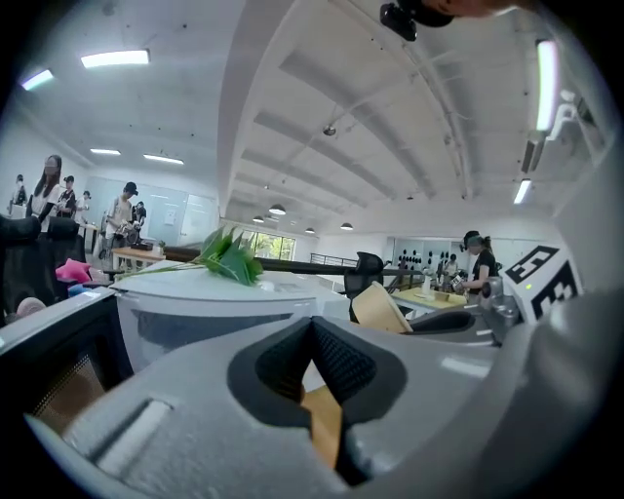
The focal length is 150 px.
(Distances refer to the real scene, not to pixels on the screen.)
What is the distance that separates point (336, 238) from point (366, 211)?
68.44 inches

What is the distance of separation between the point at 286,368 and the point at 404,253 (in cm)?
682.2

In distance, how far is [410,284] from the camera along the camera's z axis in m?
2.111

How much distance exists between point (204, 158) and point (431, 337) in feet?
17.917

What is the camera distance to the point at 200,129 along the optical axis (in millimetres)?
2486

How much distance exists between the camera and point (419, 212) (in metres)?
4.569

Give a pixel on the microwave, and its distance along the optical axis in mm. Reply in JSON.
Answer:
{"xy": [225, 302], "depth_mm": 199}

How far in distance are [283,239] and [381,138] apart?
16.082 ft

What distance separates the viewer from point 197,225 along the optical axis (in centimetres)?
400.7

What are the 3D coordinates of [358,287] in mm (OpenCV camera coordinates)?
(371, 334, 1097)

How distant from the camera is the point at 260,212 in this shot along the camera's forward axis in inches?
242.48

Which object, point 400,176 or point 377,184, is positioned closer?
point 400,176

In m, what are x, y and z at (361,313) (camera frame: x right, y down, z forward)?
(0.058, 0.080, 0.156)

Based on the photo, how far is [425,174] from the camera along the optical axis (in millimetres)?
3261

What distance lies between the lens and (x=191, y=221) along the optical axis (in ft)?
12.720

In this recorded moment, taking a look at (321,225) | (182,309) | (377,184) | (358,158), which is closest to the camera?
(182,309)

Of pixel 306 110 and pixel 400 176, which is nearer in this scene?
pixel 306 110

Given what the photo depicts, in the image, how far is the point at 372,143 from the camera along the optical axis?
110.13 inches
